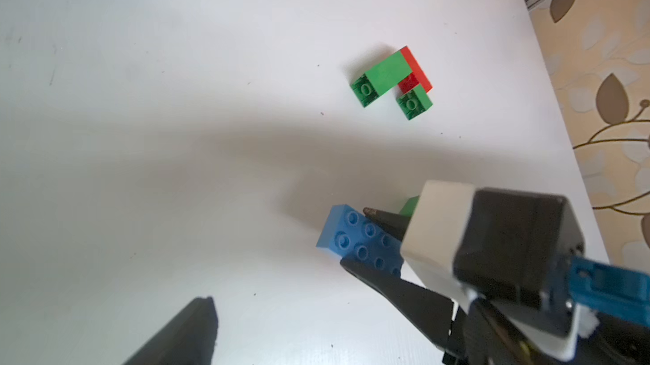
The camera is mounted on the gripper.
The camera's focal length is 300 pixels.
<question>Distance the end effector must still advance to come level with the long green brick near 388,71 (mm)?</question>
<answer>289</answer>
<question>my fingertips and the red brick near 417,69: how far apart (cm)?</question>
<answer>33.6</answer>
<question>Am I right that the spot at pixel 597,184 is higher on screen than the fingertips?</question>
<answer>Yes</answer>
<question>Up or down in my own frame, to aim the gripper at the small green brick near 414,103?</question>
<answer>down</answer>
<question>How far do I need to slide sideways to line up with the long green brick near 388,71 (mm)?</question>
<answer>right: 55</answer>
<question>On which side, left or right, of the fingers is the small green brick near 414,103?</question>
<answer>right</answer>
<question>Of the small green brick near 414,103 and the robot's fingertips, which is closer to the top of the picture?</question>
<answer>The small green brick near 414,103</answer>
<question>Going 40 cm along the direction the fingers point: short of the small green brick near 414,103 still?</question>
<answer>No</answer>
